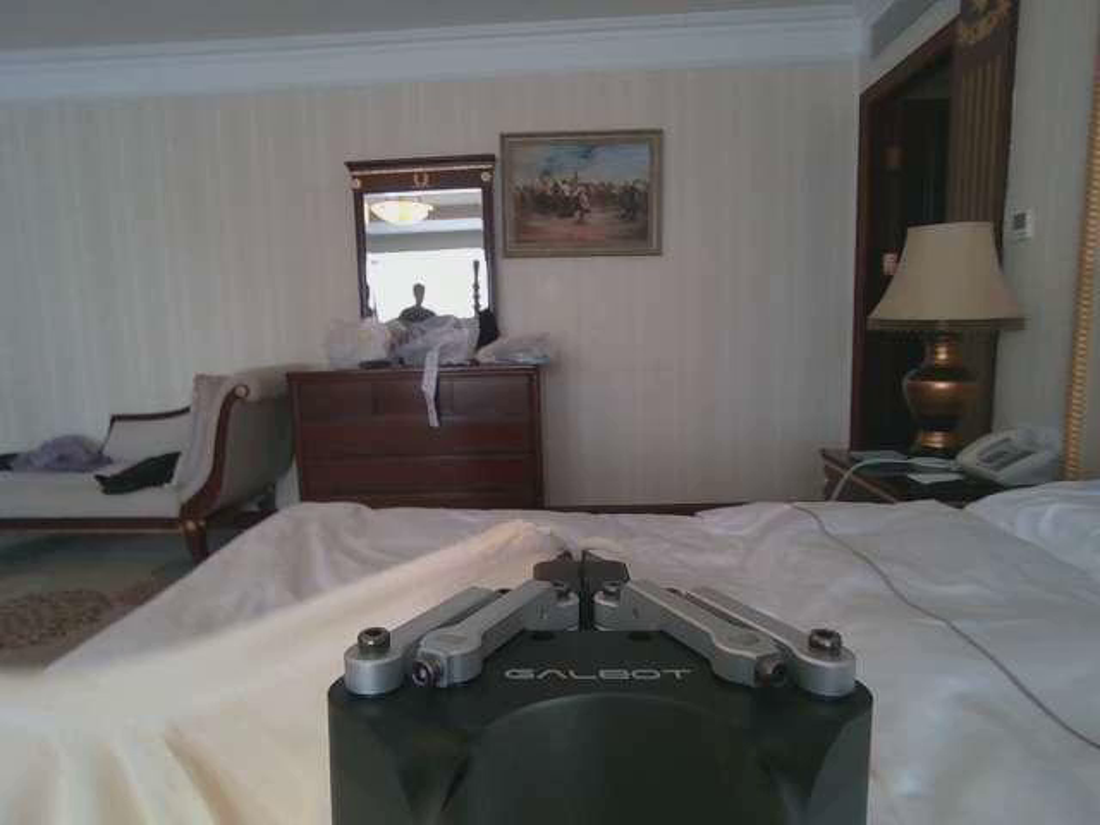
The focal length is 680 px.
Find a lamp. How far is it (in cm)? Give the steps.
Position in the image: (949, 291)
Edges: (907, 403), (988, 224)
Span in the image = √((988 - 907)² + (403 - 224)²) = 196 px
True span ≈ 58.3 cm
Depth = focal length × true span / span in the image = 680 × 58.3 / 196 = 202.3 cm
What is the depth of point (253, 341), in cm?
360.5
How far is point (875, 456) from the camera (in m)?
2.145
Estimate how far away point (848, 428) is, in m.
3.499
